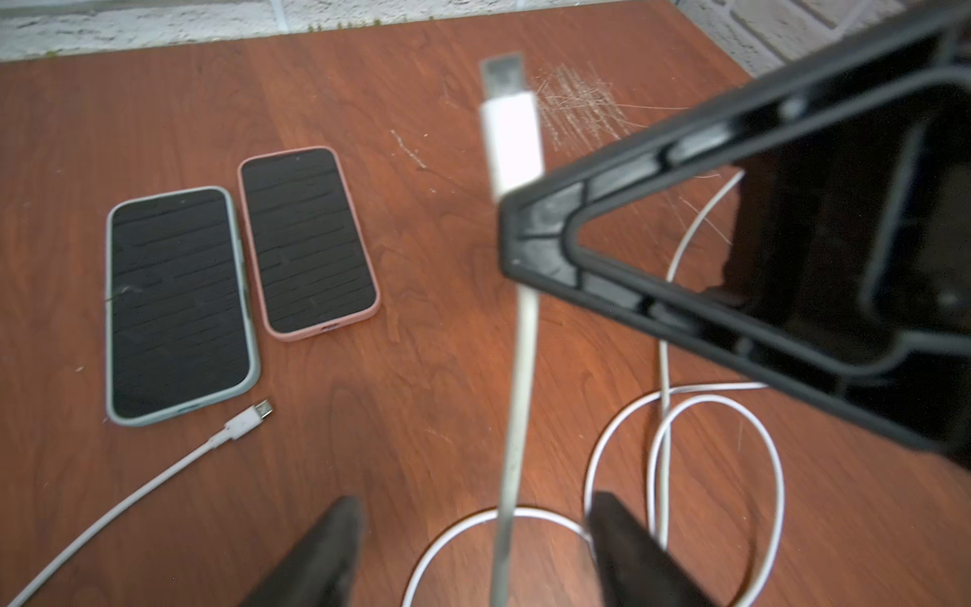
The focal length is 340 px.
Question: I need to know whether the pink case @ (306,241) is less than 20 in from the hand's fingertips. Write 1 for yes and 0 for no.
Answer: 1

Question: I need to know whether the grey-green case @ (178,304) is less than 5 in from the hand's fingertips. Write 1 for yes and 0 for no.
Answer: 0

